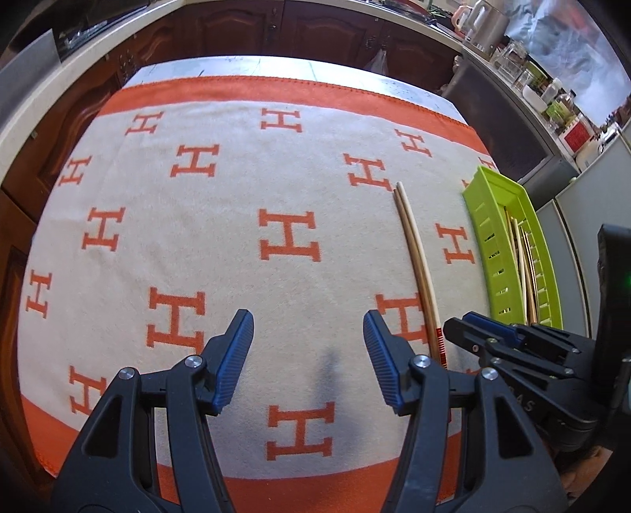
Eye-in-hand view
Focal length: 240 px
<question>The spot at pixel column 201, row 154 is how far from the camera in inches?</question>
<answer>The spot at pixel column 201, row 154 sits about 8.3 inches away.</answer>
<question>Between the green tray at column 492, row 220 and the orange-bordered cloth at column 196, row 245, which is further from where the shot was taken?</question>
<answer>The green tray is farther.</answer>
<question>Determine whether the spot at pixel column 256, row 131 is located at a distance greater than 4 inches from the camera.</question>
<answer>Yes</answer>
<question>Is the separation between the spot at pixel column 262, row 187 and the camera under 4 inches?</question>
<answer>No</answer>
<question>How far off is the spot at pixel column 340, row 296 from whoever took this picture in inches?</question>
<answer>That's 7.1 inches.</answer>
<question>Quick one: how much further out is the spot at pixel column 410, row 227 than the spot at pixel column 190, row 231 in inches?</question>
<answer>1.4 inches more distance.</answer>
<question>Check: the spot at pixel column 341, row 430 nearer than 9.8 inches to camera?</question>
<answer>Yes</answer>
<question>How far off is the green tray at column 492, row 220 from the orange-bordered cloth at column 196, row 245 in inches?</question>
<answer>They're about 11.4 inches apart.</answer>
